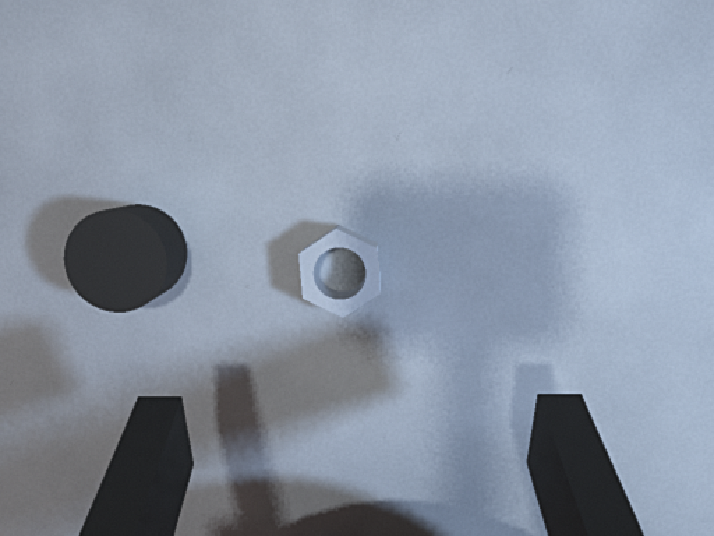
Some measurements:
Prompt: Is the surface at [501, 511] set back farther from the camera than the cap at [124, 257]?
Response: Yes.

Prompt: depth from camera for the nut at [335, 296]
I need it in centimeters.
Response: Maybe 16.7 cm.

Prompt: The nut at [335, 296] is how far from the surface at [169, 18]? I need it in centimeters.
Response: Close to 8.0 cm.

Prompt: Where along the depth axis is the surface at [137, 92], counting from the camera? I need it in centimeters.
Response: Estimated at 16.7 cm.

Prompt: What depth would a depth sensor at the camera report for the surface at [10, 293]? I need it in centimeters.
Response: Roughly 17.7 cm from the viewpoint.

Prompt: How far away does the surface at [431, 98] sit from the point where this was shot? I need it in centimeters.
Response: About 16.5 cm.

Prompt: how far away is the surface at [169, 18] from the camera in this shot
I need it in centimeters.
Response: Its depth is about 16.4 cm.

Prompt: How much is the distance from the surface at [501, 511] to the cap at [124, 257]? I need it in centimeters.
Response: I get 12.0 cm.

